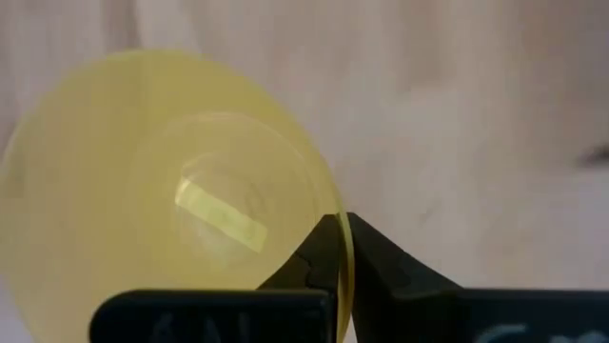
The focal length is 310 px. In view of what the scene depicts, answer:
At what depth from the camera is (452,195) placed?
0.734 feet

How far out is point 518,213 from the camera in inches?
8.83

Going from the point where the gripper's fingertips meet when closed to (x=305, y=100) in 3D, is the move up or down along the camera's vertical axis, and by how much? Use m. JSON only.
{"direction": "up", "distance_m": 0.071}

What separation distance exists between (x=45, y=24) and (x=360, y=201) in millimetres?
263

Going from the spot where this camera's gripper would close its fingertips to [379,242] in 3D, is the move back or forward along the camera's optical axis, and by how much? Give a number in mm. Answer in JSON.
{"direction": "back", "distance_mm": 29}

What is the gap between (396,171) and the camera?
0.734ft

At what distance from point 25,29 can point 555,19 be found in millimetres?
389

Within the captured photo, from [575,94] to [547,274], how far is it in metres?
0.14

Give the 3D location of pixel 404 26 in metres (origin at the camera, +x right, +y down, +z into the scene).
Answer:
(0.073, -0.108, 0.225)

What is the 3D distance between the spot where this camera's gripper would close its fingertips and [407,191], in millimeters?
131

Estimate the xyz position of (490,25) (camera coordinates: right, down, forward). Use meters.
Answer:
(0.137, -0.110, 0.226)

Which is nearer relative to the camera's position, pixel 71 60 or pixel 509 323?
pixel 509 323

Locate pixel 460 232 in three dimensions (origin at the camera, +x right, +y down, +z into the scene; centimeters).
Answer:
(11.3, 4.3, 22.4)

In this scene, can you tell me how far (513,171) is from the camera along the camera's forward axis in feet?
0.74

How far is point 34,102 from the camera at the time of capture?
22.1 centimetres

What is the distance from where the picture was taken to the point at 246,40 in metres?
0.22

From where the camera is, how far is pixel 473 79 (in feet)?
0.74

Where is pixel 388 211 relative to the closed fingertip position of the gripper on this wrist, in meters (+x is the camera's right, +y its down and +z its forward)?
(0.050, 0.009, 0.114)

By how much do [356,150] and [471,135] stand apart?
86 millimetres

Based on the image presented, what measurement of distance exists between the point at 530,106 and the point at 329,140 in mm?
151

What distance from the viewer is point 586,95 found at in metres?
0.23

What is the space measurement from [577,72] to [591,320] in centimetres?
27.1

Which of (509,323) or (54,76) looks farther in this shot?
(54,76)

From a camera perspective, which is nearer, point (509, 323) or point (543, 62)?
point (509, 323)

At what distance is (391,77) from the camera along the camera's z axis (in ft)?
0.74
